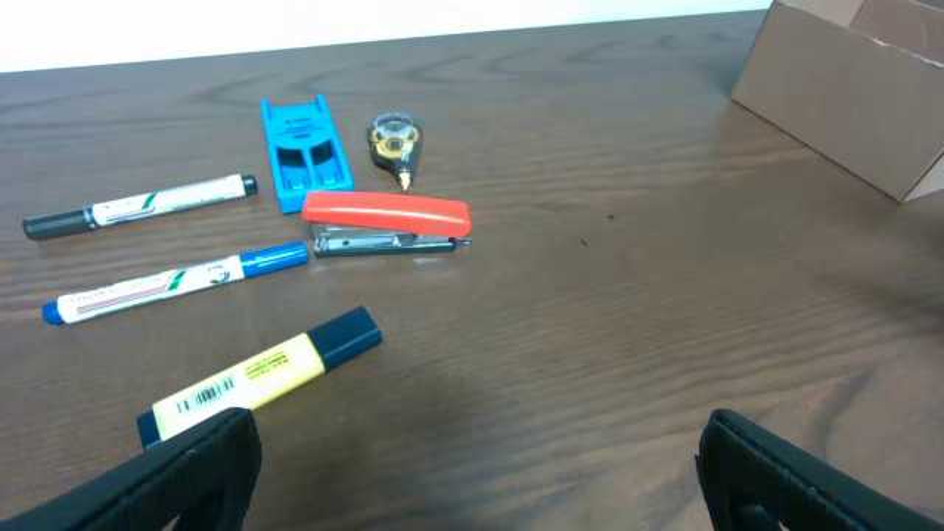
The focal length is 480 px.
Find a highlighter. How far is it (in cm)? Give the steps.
Pixel: (306, 356)
Opposite edges: (248, 360), (267, 401)
Apparent span = √((267 − 248)² + (401 − 360)²) = 45 px
True span ≈ 2.3 cm
Depth = focal length × true span ÷ apparent span = 480 × 2.3 ÷ 45 = 24.5 cm
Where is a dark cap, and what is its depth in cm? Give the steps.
Pixel: (345, 337)
Opposite edges: (318, 351), (374, 323)
Apparent span = √((374 − 318)² + (351 − 323)²) = 63 px
True span ≈ 3.2 cm
Depth = focal length × true span ÷ apparent span = 480 × 3.2 ÷ 63 = 24.4 cm
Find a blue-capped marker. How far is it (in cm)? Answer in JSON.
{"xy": [80, 307], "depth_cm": 26.1}
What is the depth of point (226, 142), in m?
0.400
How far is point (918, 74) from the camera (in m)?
0.350
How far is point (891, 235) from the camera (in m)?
0.359
